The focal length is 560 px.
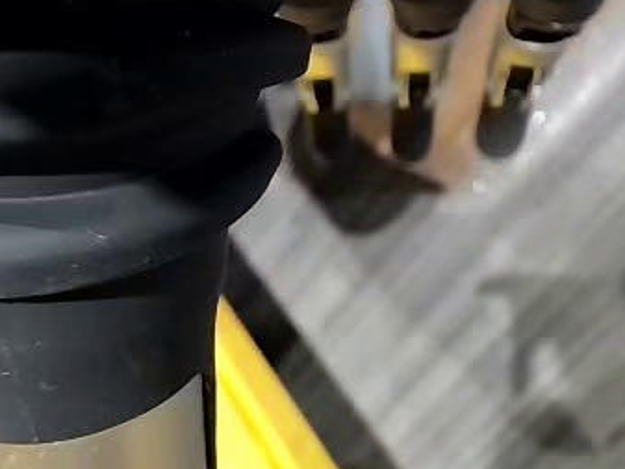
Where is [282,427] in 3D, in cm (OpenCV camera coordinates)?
(-2.3, 15.7, 46.4)

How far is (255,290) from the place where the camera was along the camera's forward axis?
71.4 centimetres

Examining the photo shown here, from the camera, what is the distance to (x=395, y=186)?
24.69 inches

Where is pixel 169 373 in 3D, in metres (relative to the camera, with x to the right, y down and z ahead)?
(-0.019, 0.019, 0.078)

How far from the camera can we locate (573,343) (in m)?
0.527

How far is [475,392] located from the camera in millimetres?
571

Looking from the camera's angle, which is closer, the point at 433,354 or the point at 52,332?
the point at 52,332

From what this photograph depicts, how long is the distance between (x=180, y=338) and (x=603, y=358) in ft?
1.755

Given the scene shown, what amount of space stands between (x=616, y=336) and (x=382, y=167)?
29.2 centimetres

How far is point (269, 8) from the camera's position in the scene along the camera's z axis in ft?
0.211

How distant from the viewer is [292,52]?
6.7 cm

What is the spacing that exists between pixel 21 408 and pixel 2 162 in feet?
0.110

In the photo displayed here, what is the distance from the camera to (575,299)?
1.733 ft

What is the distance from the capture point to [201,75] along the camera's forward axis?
0.186 feet

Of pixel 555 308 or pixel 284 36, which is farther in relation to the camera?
pixel 555 308

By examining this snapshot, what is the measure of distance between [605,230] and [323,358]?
334 mm

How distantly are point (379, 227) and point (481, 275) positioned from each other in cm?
12.6

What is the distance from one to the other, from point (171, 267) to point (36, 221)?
16 mm

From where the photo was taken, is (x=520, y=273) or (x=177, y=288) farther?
(x=520, y=273)

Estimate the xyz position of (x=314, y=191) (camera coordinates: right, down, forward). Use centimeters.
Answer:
(0.4, -5.1, 68.0)

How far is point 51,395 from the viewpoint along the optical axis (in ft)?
0.232
